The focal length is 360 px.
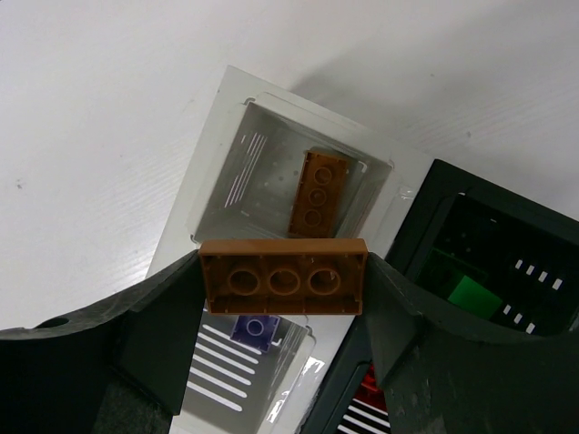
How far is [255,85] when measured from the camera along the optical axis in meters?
0.167

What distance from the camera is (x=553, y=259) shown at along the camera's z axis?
0.193m

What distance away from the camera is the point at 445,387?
0.204ft

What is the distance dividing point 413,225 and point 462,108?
0.529ft

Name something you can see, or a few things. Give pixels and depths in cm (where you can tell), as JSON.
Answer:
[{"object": "flat orange-brown plastic brick", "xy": [283, 276], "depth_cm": 14.1}, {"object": "white slotted box", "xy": [217, 153], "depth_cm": 17.3}, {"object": "green brick", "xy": [474, 297], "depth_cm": 21.9}, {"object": "red brick", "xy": [370, 380]}, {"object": "small purple brick", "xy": [255, 328], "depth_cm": 27.7}, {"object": "black box", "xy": [421, 198], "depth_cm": 16.7}]

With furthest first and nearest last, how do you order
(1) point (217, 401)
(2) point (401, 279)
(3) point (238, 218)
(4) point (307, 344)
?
(3) point (238, 218) → (1) point (217, 401) → (4) point (307, 344) → (2) point (401, 279)

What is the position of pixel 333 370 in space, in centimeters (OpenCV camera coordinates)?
(2.3, 7.9, 18.4)

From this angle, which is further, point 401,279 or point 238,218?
point 238,218

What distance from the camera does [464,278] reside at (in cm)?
21.8

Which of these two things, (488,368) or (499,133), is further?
(499,133)

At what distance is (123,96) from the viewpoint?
1.008 ft

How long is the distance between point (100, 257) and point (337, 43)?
280 mm

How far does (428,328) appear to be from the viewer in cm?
7.3

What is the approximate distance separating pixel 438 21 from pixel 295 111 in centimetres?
18.5

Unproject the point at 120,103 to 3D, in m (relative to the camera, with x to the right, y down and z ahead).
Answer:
(-0.146, -0.098, 0.308)

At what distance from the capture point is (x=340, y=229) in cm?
26.0

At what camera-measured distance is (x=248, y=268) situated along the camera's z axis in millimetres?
135

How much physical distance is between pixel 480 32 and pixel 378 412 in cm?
29.8
